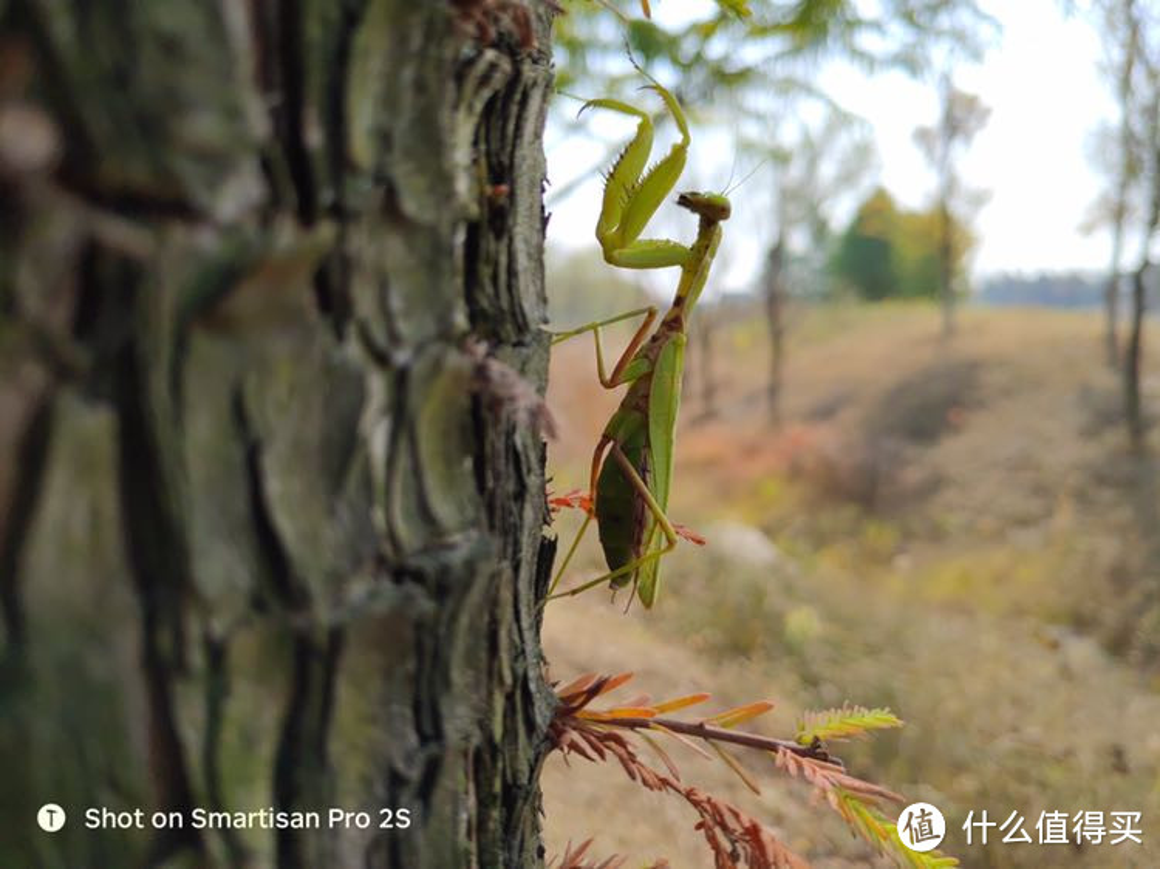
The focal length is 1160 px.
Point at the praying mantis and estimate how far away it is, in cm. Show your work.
Position in the image: (645, 359)
Endpoints: (622, 586), (664, 90)
Apparent span = sqrt((664 - 622)**2 + (586 - 90)**2) = 498 px
Physical span ~ 9.8 cm
Distance from the camera = focal length * physical span / apparent span = 1160 * 9.8 / 498 = 22.8 cm
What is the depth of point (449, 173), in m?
0.13
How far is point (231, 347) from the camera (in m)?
0.12
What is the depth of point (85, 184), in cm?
10.9
